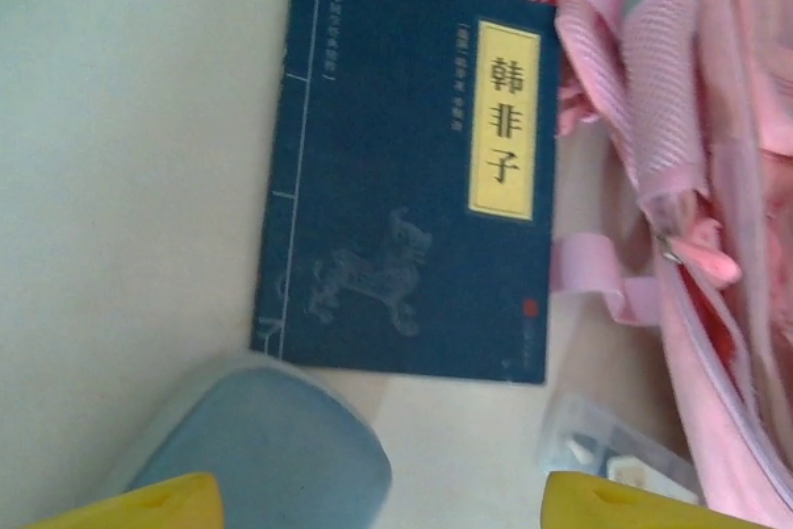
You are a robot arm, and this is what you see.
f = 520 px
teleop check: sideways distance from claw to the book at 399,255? right 8 mm
